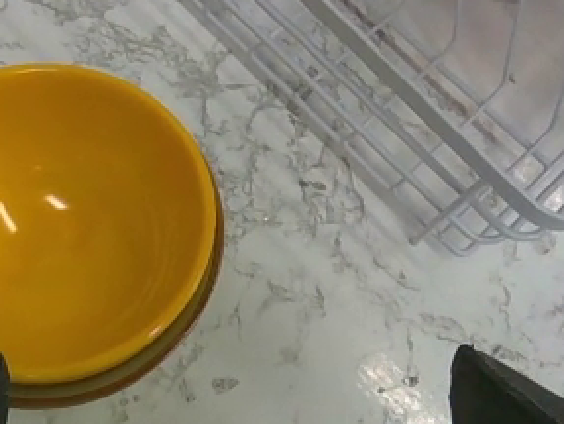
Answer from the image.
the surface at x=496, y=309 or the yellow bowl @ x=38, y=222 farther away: surface at x=496, y=309
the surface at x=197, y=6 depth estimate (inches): 15.3
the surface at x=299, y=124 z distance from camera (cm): 37.4
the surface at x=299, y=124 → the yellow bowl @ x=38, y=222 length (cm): 14.7
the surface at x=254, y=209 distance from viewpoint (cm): 35.6
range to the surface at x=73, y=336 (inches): 9.6
